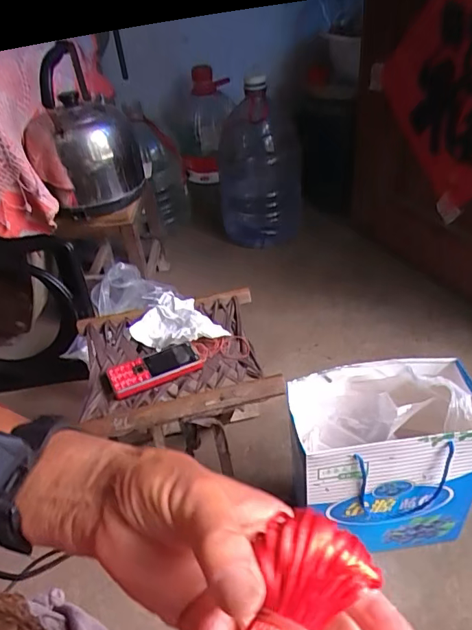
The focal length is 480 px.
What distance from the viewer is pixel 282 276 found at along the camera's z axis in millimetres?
1567

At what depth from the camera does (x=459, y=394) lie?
24.00 inches

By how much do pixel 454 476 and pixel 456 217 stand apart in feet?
2.36

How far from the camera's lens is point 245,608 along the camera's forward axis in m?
0.17

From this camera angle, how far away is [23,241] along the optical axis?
3.299ft

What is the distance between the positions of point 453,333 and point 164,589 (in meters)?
1.05

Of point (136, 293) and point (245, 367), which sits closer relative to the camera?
point (245, 367)

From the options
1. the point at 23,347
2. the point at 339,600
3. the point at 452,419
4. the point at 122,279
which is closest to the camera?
the point at 339,600

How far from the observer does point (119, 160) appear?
3.318 ft

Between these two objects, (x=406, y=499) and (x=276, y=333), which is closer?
(x=406, y=499)

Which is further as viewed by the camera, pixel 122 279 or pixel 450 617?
pixel 122 279

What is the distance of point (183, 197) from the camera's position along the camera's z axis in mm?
1674

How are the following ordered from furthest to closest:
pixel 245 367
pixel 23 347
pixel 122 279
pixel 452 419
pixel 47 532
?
pixel 23 347 > pixel 122 279 > pixel 245 367 > pixel 452 419 > pixel 47 532

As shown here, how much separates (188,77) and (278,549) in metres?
1.55

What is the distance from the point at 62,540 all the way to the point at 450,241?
3.919ft

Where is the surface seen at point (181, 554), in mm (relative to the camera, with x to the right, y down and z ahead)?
(-25, 111, 223)

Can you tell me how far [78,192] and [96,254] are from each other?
1.212 feet

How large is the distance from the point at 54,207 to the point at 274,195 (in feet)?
2.20

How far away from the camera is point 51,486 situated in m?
0.26

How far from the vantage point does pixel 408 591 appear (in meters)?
0.70

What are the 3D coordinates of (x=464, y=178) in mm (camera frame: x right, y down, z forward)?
(485, -290, 1024)

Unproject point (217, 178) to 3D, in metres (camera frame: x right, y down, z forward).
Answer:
(-0.061, -0.443, 1.559)

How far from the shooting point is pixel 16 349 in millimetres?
1276
